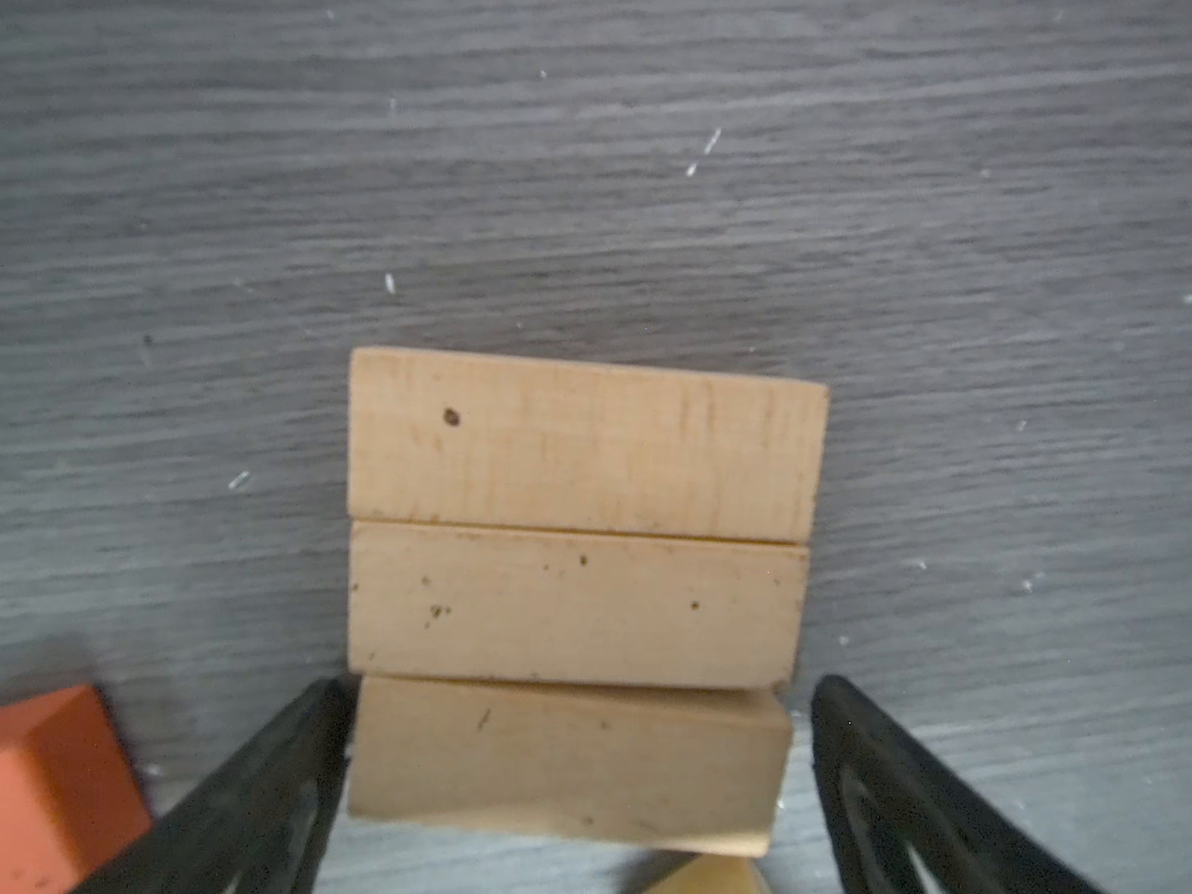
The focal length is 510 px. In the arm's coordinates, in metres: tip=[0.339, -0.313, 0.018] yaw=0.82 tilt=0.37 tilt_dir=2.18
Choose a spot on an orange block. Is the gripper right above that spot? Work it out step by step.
Orange block: pixel (7, 804)
Spot straight below the gripper: (565, 714)
Gap right in the picture ≈ -0.089 m
Gap up in the picture ≈ -0.004 m
Picture right, in the arm's axes = (cos(yaw), sin(yaw)) = (cos(0.82), sin(0.82)) = (0.682, 0.731)
Picture up, in the arm's axes = (-sin(yaw), cos(yaw)) = (-0.731, 0.682)
Move = gap right × picture right + gap up × picture up = -0.089 × (0.682, 0.731) + (-0.004) × (-0.731, 0.682) = (-0.058, -0.068) m
Goal = tip + move = (0.339, -0.313) + (-0.058, -0.068) = (0.281, -0.381) m
Distance to move = √((-0.058)² + (-0.068)²) = 0.089 m
Lined up (within 0.02 m)? 0.089 ≥ 0.02, so no
